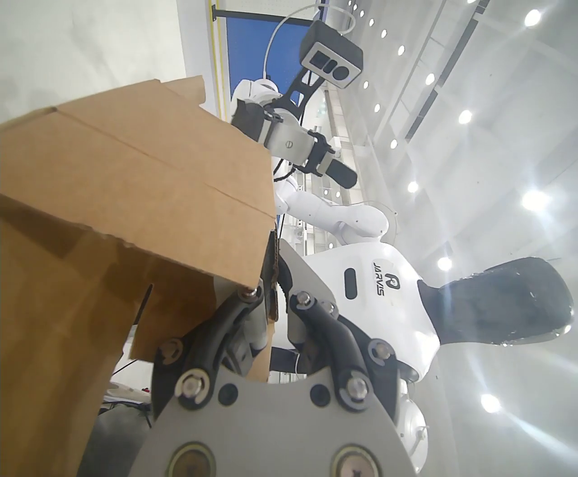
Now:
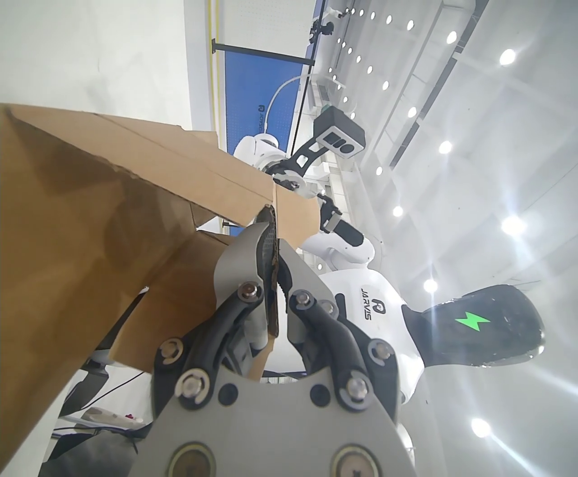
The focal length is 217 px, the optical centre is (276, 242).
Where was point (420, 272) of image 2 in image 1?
[435, 249]
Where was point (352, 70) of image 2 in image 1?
[365, 34]
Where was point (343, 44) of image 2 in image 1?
[354, 6]
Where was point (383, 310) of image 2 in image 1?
[397, 286]
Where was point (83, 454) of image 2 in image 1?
[97, 428]
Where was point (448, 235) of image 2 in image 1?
[465, 211]
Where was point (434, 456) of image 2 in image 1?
[443, 430]
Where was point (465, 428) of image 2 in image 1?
[475, 404]
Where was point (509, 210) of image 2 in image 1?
[531, 184]
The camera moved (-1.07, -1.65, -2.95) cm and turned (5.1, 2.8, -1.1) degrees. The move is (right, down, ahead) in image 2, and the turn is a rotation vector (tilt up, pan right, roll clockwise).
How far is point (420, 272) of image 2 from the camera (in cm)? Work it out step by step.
In image 1: (435, 249)
Lens distortion: small
With the camera's turn undone = (435, 249) rotated by (-5.1, -2.8, 1.1) degrees = (420, 271)
Shift in y = 271 - 272 = -1 px, too small to triangulate
Depth ≈ 438.9 cm
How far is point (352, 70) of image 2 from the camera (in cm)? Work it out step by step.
In image 1: (365, 34)
Lens distortion: too large to triangulate
Depth ≈ 624.5 cm
